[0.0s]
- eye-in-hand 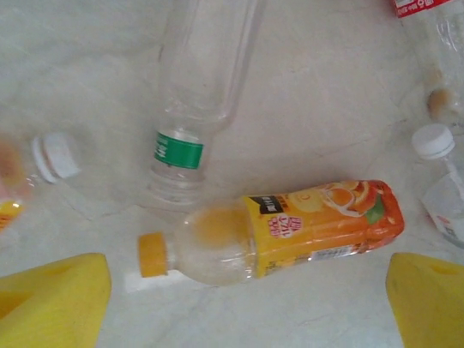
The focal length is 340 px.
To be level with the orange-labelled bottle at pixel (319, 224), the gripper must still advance 129 mm.
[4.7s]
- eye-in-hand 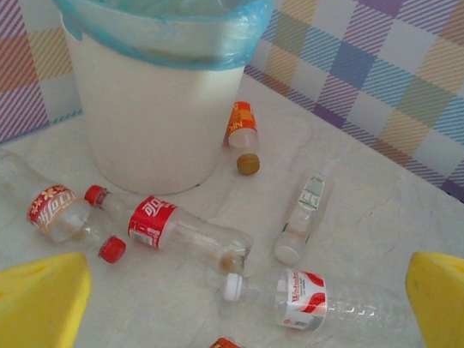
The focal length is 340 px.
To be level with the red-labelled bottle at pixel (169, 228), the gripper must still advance 282 mm.
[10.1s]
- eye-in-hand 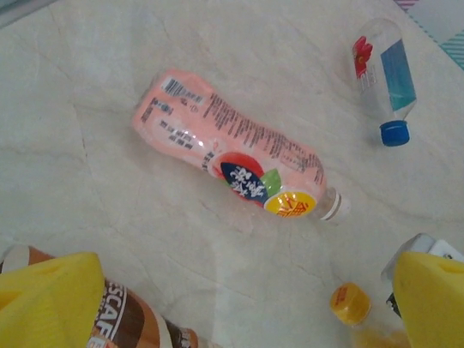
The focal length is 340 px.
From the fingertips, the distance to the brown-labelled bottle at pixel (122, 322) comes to 150 mm.
